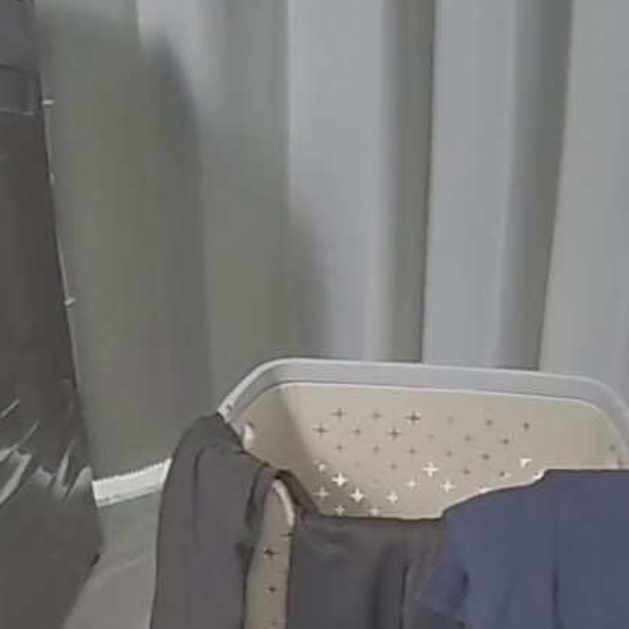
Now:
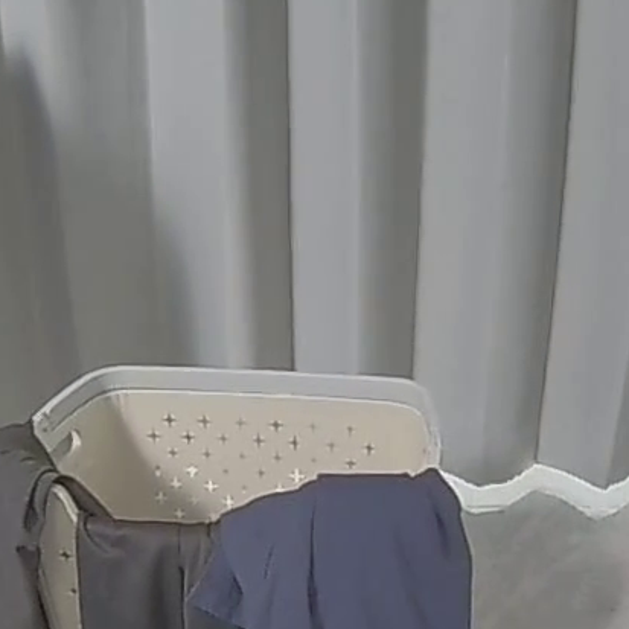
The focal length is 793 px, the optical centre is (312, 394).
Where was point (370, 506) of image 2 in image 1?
[609, 502]
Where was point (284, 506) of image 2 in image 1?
[518, 501]
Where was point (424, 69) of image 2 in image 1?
[568, 69]
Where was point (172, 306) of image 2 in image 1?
[304, 301]
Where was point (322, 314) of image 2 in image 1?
[456, 311]
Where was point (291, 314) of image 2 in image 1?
[423, 311]
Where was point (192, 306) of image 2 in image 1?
[326, 301]
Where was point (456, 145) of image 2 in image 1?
[598, 146]
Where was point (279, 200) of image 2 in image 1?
[420, 195]
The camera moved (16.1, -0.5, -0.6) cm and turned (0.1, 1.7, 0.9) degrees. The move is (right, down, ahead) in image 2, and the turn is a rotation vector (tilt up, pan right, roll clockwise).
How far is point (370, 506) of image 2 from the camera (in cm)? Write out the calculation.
In image 1: (609, 502)
Lens distortion: too large to triangulate
Depth ≈ 58.0 cm
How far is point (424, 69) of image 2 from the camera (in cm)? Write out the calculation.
In image 1: (568, 69)
Lens distortion: too large to triangulate
Depth ≈ 102.8 cm
